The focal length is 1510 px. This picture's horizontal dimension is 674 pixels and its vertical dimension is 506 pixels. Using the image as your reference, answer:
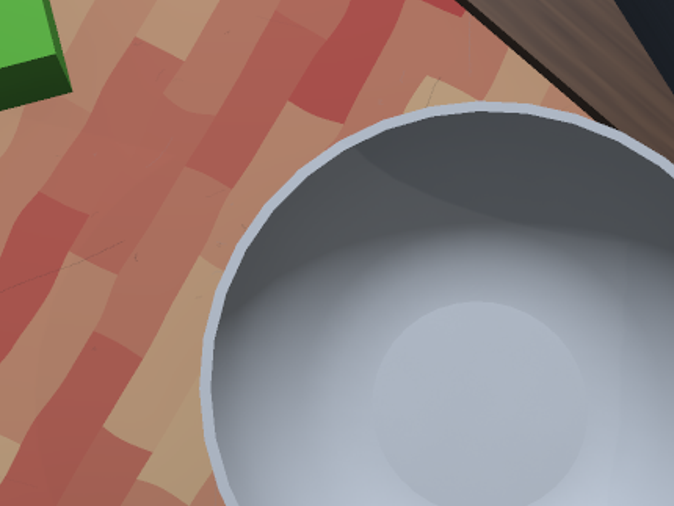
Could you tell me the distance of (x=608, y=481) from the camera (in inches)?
17.19

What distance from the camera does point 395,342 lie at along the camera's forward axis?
0.449 m

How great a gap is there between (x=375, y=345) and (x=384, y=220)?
0.123 ft

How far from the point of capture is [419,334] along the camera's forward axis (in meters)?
0.449

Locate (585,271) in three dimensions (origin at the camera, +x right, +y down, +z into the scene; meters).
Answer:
(0.074, 0.006, 0.448)

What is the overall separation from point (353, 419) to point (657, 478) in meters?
0.089

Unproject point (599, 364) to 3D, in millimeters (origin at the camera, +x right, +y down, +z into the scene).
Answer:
(78, 33, 446)

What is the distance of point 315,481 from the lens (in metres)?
0.429

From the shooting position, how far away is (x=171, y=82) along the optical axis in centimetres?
47.4

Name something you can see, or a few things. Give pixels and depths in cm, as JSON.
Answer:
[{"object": "bowl", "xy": [496, 383], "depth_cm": 44.5}]

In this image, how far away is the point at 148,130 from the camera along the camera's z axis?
18.50 inches

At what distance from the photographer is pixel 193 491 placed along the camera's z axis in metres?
0.441

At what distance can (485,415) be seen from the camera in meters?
0.443
